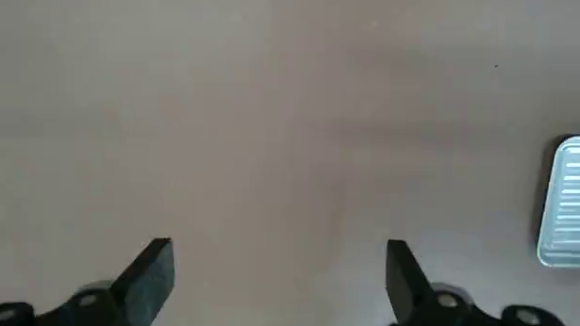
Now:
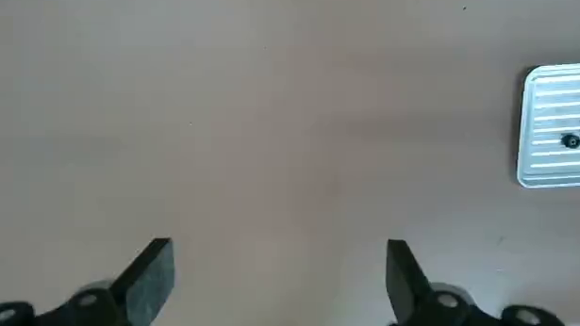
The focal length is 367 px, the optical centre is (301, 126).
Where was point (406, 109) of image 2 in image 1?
[421, 170]
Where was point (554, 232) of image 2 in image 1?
[571, 313]
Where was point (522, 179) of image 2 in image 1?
[542, 255]
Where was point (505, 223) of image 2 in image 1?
[518, 299]
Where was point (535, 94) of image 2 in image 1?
[565, 164]
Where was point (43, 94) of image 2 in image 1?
[13, 120]
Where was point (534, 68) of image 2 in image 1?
[567, 137]
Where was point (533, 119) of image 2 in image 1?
[561, 191]
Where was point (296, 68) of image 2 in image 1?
[302, 115]
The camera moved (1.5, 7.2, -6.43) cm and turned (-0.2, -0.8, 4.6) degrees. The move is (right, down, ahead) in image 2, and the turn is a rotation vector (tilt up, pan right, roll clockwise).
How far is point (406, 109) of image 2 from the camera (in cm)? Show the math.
Same point in image 1: (421, 170)
Lens distortion: small
Without the rotation = (421, 170) rotated by (0.2, 0.8, -4.6) degrees = (430, 159)
Parallax in y = 159 - 109 = 50 px
Pixels from centre = 159 - 126 = 33 px
Depth = (focal length * move down - pixels from centre * move ahead) / parallax = (367 * 7.2 - 33 * (-6.43)) / 50 = (2642.4 - (-212.19)) / 50 = 2854.59 / 50 = 57.1 cm
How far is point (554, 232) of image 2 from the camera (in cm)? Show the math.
Same point in image 1: (571, 313)
Lens distortion: small
Without the rotation = (571, 313) rotated by (0.2, 0.8, -4.6) degrees = (593, 291)
Parallax in y = 291 - 232 = 59 px
Pixels from centre = 291 - 126 = 165 px
Depth = (focal length * move down - pixels from centre * move ahead) / parallax = (367 * 7.2 - 165 * (-6.43)) / 59 = (2642.4 - (-1060.95)) / 59 = 3703.35 / 59 = 62.8 cm
